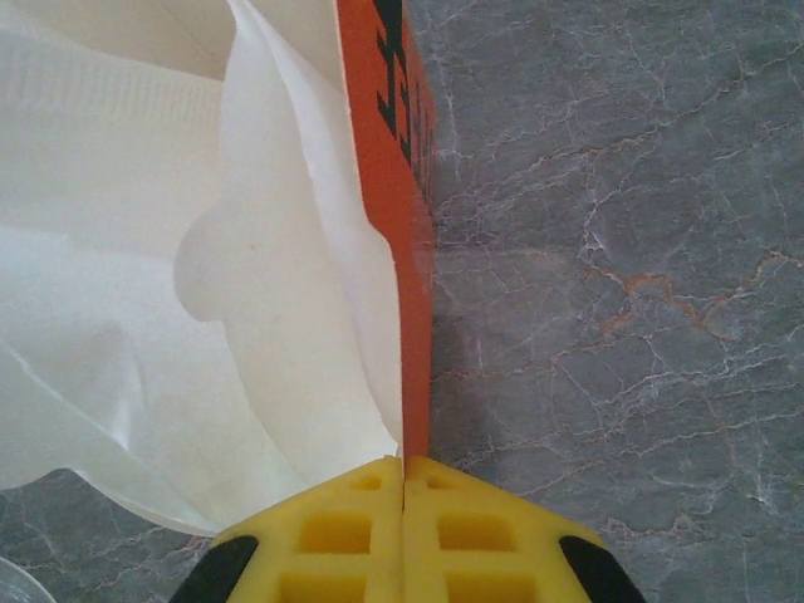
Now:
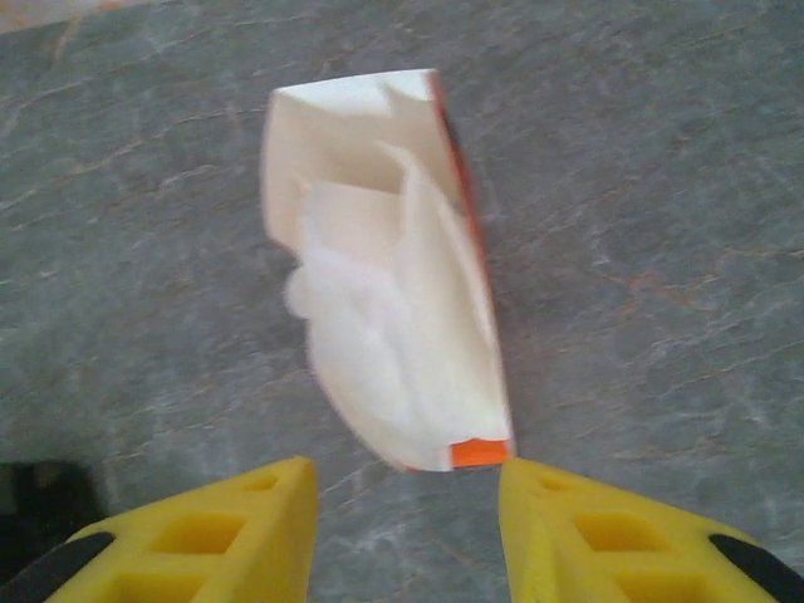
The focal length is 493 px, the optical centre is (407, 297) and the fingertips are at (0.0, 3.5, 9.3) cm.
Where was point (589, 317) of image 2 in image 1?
[563, 327]
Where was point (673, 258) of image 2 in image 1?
[697, 255]
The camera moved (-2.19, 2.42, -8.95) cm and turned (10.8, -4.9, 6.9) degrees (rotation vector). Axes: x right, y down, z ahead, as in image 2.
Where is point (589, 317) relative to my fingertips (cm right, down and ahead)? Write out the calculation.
Same point in image 1: (563, 327)
Lens distortion: small
Without the rotation = (563, 327) rotated by (-10.8, 4.9, -6.9) degrees = (624, 402)
Parallax in y = 402 - 317 = 85 px
Pixels from centre = 402 - 297 = 105 px
Depth = (focal length · move down - pixels from centre · move ahead) / parallax = (493 · 2.42 - 105 · (-8.95)) / 85 = (1193.06 - (-939.75)) / 85 = 2132.81 / 85 = 25.1 cm
Right of the camera = (x - centre x) · depth / focal length = (589 - 407) · 25.1 / 493 = 9.3 cm
Down from the camera = (y - centre y) · depth / focal length = (317 - 297) · 25.1 / 493 = 1.0 cm
From the fingertips = (right, down, depth) - fingertips = (9.3, 1.0, 25.1) - (0.0, 3.5, 9.3) = (9.3, -2.5, 15.8) cm
Is that point where the fingertips would close? no
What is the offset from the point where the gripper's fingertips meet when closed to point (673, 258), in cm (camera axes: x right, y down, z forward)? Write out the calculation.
Same point in image 1: (697, 255)
Lens distortion: small
Without the rotation = (697, 255) rotated by (-10.8, 4.9, -6.9) degrees = (753, 309)
Parallax in x = 753 - 673 = 80 px
Pixels from centre = 753 - 407 = 346 px
Depth = (focal length · move right - pixels from centre · move ahead) / parallax = (493 · (-2.19) - 346 · (-8.95)) / 80 = (-1079.67 - (-3096.7)) / 80 = 2017.03 / 80 = 25.2 cm
Right of the camera ≈ 13.8 cm
Down from the camera ≈ -2.0 cm
From the fingertips = (right, down, depth) - fingertips = (13.8, -2.0, 25.2) - (0.0, 3.5, 9.3) = (13.8, -5.5, 15.9) cm
Is that point where the fingertips would close? no
